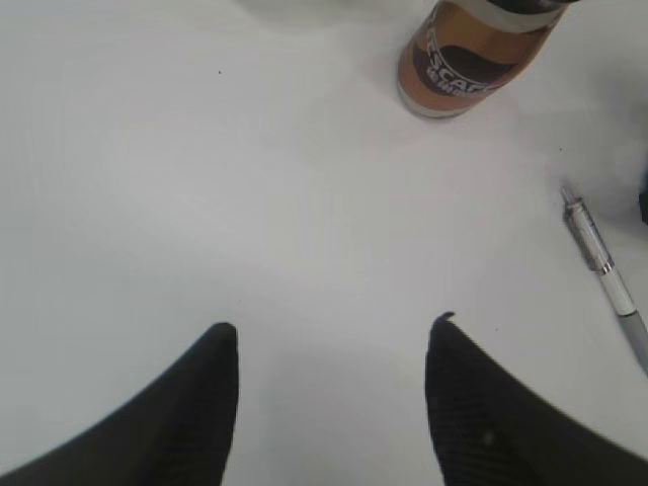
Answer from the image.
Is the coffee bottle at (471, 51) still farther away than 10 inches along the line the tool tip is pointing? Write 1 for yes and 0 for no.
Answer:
0
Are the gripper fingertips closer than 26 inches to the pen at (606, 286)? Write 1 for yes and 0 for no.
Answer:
1
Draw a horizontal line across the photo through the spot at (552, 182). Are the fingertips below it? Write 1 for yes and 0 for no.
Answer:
1
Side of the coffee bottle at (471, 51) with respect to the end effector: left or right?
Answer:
right
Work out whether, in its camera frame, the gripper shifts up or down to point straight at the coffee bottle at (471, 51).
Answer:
up
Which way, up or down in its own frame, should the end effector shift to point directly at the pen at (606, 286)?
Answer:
down
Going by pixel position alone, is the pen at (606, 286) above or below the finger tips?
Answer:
above
